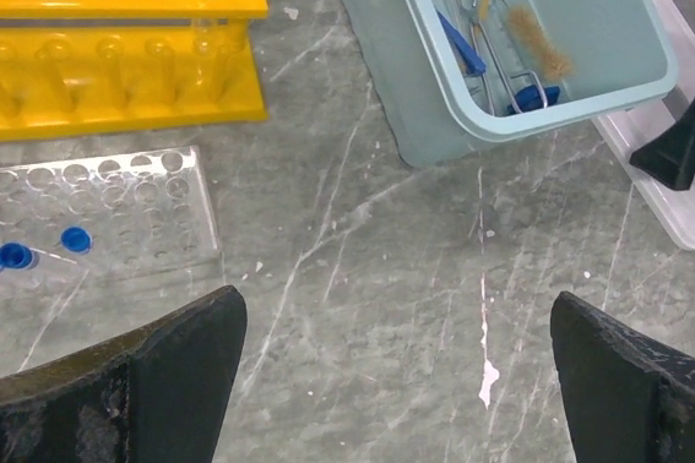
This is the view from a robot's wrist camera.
| the blue cap @ (74, 235) left/right of gripper | Left. |
| fingers closest to the brush @ (550, 58) or the yellow tube rack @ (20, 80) | The yellow tube rack. |
| forward gripper travel left to the blue cap @ (74, 235) | 9.3cm. |
